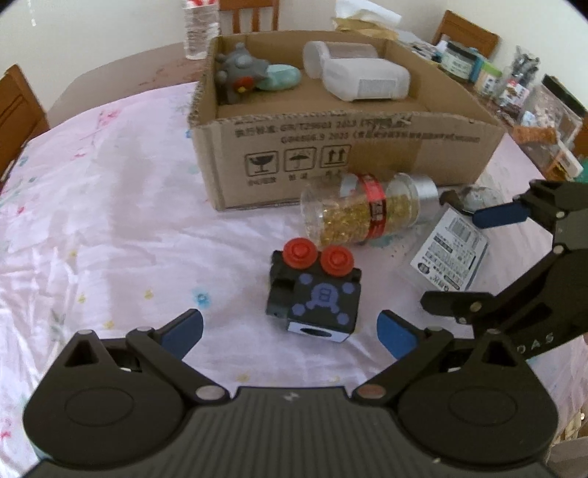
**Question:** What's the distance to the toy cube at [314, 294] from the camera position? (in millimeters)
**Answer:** 136 millimeters

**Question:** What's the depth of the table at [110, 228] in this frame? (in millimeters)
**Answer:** 178 millimeters

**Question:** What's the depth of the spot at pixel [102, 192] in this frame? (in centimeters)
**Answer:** 19.7 centimeters

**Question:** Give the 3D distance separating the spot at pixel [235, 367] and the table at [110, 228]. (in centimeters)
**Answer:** 14.1 centimeters

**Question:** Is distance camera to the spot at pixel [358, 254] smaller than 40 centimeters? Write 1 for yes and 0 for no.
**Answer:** 1

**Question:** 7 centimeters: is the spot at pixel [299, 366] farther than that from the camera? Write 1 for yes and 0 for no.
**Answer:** 1

